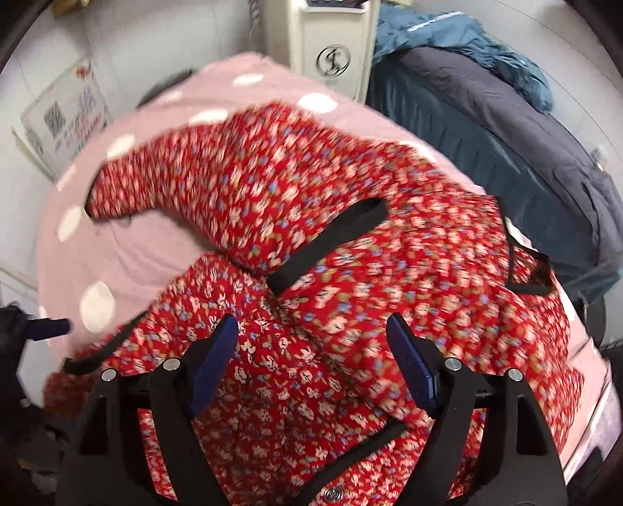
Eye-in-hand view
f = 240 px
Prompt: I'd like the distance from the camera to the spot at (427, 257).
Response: Estimated at 21.7 cm.

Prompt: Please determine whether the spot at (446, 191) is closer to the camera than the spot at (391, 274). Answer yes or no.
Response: No.

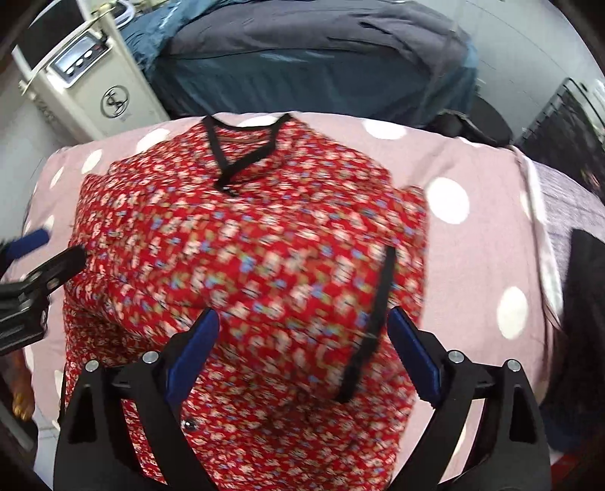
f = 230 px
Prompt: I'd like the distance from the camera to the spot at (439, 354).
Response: Estimated at 7.2 cm.

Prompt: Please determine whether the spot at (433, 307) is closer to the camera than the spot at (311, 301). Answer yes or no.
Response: No.

